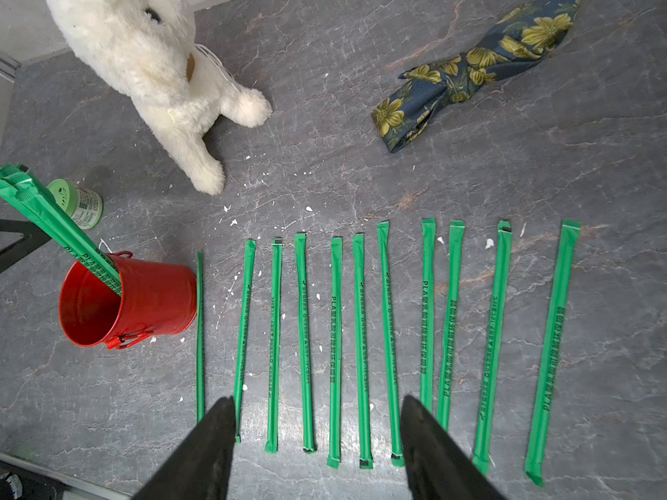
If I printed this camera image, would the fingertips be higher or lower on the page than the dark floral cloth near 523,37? lower
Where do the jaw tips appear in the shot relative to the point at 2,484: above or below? above
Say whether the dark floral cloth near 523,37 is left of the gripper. nope
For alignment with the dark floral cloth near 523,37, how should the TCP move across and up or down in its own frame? right: 0.195m, up: 0.140m
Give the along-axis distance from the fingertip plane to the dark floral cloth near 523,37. 0.270m
